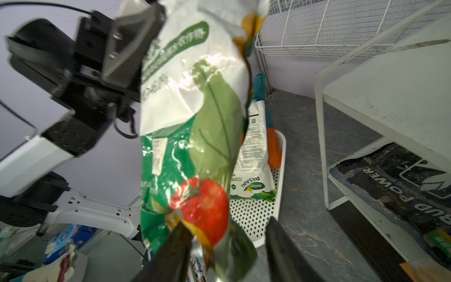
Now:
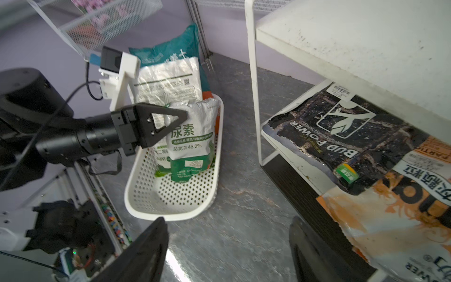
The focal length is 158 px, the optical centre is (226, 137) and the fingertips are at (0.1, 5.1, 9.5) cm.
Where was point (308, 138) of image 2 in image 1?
[387, 191]
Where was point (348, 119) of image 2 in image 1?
[447, 175]
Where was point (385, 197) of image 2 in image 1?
out of view
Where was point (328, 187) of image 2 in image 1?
[418, 255]
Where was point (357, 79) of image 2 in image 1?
[432, 153]
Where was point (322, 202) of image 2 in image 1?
[410, 271]
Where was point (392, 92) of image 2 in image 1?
out of view
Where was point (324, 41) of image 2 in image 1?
[394, 110]
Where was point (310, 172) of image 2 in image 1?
[392, 230]
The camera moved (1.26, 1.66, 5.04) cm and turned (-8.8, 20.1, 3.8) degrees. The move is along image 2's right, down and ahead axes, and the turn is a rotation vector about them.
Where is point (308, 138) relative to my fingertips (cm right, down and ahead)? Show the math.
Same point in image 1: (387, 191)
Lens distortion: small, but non-square pixels can throw off triangulation
Estimated depth ≈ 23.9 cm
Right of the camera = (x - centre x) · depth / focal length = (308 - 226) · 23.9 / 158 = 12.4 cm
Down from the camera = (y - centre y) · depth / focal length = (138 - 137) · 23.9 / 158 = 0.2 cm
From the fingertips = (right, down, depth) - fingertips = (12.4, 0.2, 23.9) - (0.1, 5.1, 9.5) = (12.3, -4.9, 14.4) cm
Between the fingers? no
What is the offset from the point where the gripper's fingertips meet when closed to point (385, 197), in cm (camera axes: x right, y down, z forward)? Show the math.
Same point in image 1: out of view, so can't triangulate
Estimated depth ≈ 17.3 cm
Right of the camera ≈ 17.4 cm
Down from the camera ≈ 6.2 cm
From the fingertips = (right, down, depth) - fingertips = (17.4, 6.2, 17.3) - (0.1, 5.1, 9.5) = (17.3, 1.1, 7.8) cm
Between the fingers? no
